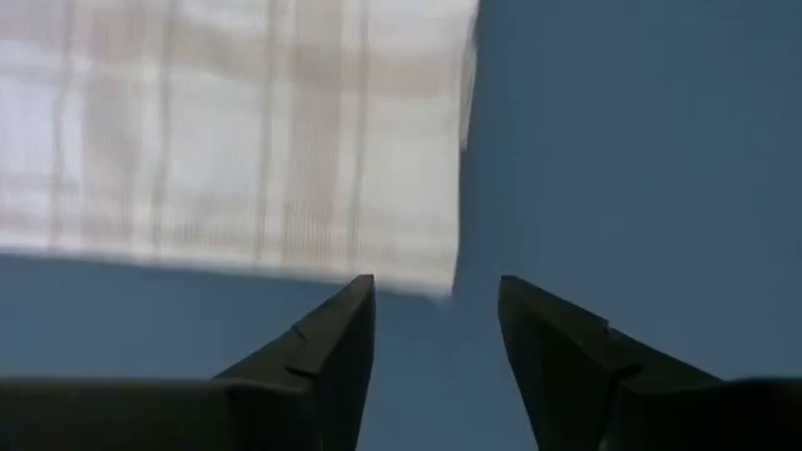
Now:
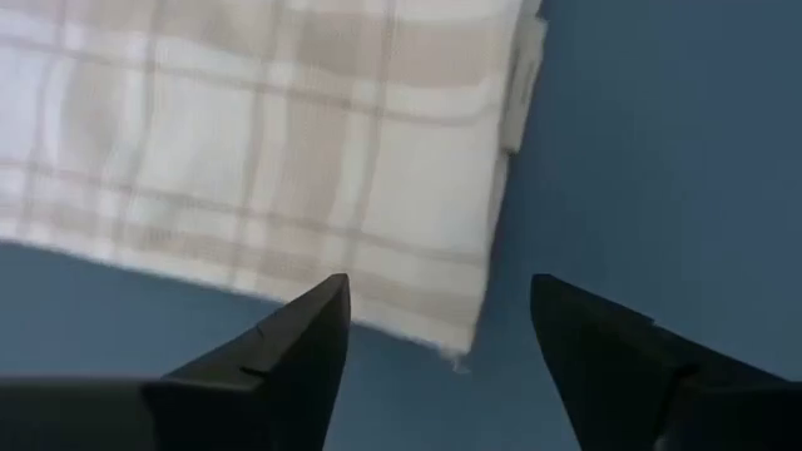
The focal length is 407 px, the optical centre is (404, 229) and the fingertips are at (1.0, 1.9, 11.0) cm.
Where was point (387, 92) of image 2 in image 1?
[368, 108]
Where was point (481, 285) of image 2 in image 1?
[454, 242]
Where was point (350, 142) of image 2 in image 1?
[342, 147]
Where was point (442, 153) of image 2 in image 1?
[416, 151]
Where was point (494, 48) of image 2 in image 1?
[449, 68]
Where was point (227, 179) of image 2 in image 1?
[245, 185]
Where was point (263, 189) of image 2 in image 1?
[276, 191]
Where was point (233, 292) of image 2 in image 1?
[259, 274]
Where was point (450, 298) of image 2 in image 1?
[431, 258]
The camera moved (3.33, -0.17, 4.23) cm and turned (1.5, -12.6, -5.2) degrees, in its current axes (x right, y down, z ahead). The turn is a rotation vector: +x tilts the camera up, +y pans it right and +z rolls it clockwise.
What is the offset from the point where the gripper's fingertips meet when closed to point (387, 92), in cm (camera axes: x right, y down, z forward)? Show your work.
Same point in image 1: (368, 108)
Lens distortion: small
Corrected for the turn = (368, 108) rotated by (-1.5, 12.6, 5.2) degrees = (468, 120)
Parallax in x = 468 - 387 = 81 px
Pixels from centre = 468 - 404 = 64 px
Depth = (focal length · move right - pixels from centre · move ahead) / parallax = (407 · 3.33 - 64 · 4.23) / 81 = (1355.31 - 270.72) / 81 = 1084.59 / 81 = 13.4 cm
Right of the camera = (x - centre x) · depth / focal length = (387 - 404) · 13.4 / 407 = -0.6 cm
Down from the camera = (y - centre y) · depth / focal length = (92 - 229) · 13.4 / 407 = -4.5 cm
Offset = (right, down, depth) - fingertips = (-0.6, -4.5, 13.4) - (1.0, 1.9, 11.0) = (-1.6, -6.4, 2.4) cm
If I closed now, would that point be between the fingertips? no
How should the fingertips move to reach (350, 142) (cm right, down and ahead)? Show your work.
Same point in image 1: (342, 147)
Lens distortion: small
Corrected for the turn = (342, 147) rotated by (-1.5, 12.6, 5.2) degrees = (439, 157)
Parallax in x = 439 - 350 = 89 px
Pixels from centre = 439 - 404 = 35 px
Depth = (focal length · move right - pixels from centre · move ahead) / parallax = (407 · 3.33 - 35 · 4.23) / 89 = (1355.31 - 148.05) / 89 = 1207.26 / 89 = 13.6 cm
Right of the camera = (x - centre x) · depth / focal length = (350 - 404) · 13.6 / 407 = -1.8 cm
Down from the camera = (y - centre y) · depth / focal length = (142 - 229) · 13.6 / 407 = -2.9 cm
Offset = (right, down, depth) - fingertips = (-1.8, -2.9, 13.6) - (1.0, 1.9, 11.0) = (-2.8, -4.8, 2.6) cm
If I closed now, would that point be between the fingertips? no
